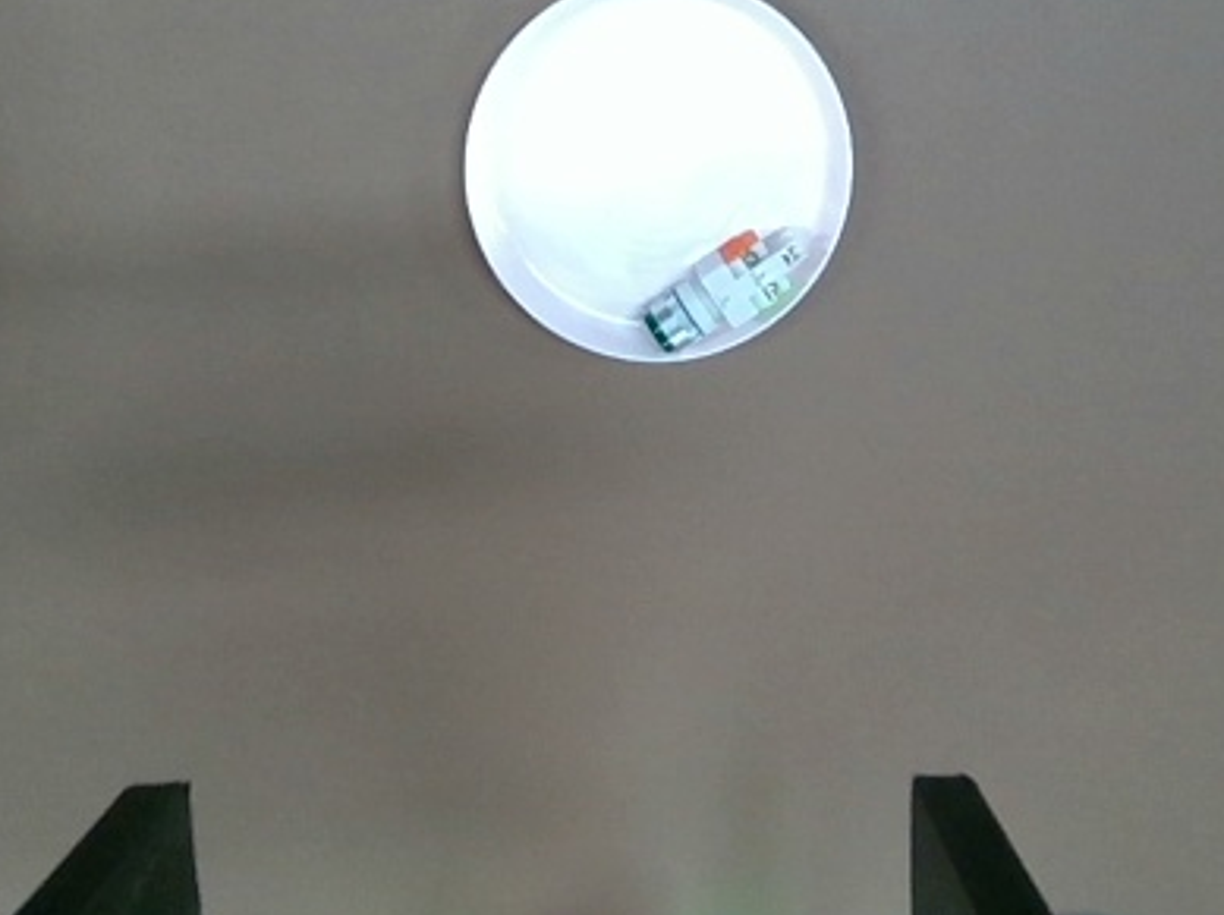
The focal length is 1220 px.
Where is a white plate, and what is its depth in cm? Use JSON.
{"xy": [659, 117], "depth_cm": 58.6}
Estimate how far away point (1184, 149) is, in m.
0.60
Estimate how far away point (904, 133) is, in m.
0.59
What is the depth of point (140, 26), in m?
0.57
